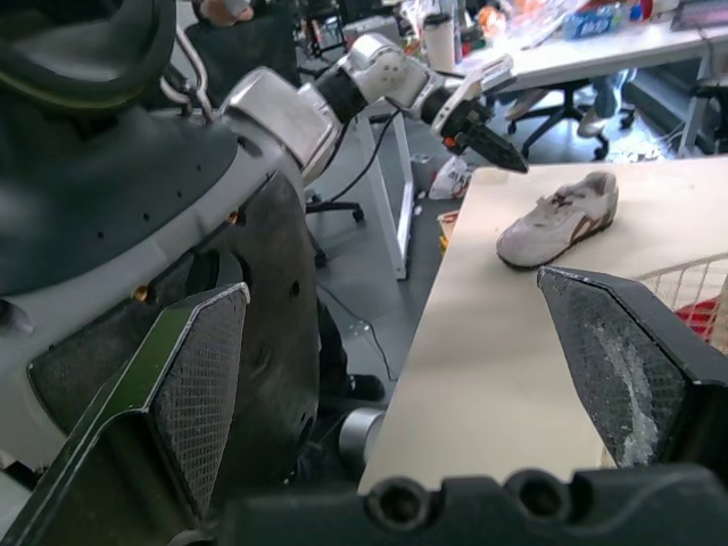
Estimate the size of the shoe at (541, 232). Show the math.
Real size ~ 15.1 cm
Endpoints: (501, 257), (617, 187)
Size in the image = sqrt((617 - 501)**2 + (257 - 187)**2) = 135 px
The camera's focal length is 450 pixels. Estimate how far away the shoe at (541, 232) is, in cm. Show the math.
Distance from the camera = focal length * real size / size in the image = 450 * 15.1 / 135 = 50.3 cm
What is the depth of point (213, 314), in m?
0.086
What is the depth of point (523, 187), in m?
0.659
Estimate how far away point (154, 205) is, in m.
0.250
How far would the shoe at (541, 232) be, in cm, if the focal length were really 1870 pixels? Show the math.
Distance from the camera = focal length * real size / size in the image = 1870 * 15.1 / 135 = 209.2 cm
